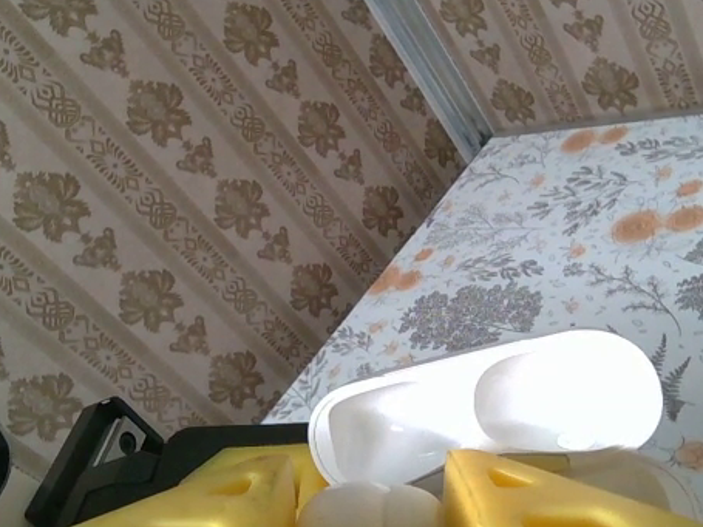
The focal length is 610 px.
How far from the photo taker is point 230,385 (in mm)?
695

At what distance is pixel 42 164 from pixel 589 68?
582mm

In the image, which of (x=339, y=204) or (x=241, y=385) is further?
(x=339, y=204)

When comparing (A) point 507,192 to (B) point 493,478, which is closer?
(B) point 493,478

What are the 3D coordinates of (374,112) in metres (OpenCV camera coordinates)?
(0.030, -0.195, 0.775)

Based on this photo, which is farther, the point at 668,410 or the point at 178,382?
the point at 178,382

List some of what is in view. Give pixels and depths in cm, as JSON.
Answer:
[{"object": "open lid", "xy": [516, 401], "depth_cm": 10.0}]

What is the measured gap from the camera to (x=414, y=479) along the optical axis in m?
0.11

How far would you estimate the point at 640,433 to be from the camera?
9.2 centimetres

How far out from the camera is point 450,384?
102 mm

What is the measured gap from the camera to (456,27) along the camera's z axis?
74.8cm

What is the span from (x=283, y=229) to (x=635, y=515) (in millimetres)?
662

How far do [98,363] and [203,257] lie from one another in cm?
15.2

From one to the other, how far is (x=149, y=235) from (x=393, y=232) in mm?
319

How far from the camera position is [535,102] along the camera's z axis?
29.89 inches

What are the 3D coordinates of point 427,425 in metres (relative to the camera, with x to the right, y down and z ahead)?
(0.013, 0.028, 0.104)

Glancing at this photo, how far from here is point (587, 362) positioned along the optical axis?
0.310 ft

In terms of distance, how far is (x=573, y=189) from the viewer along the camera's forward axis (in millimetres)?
602
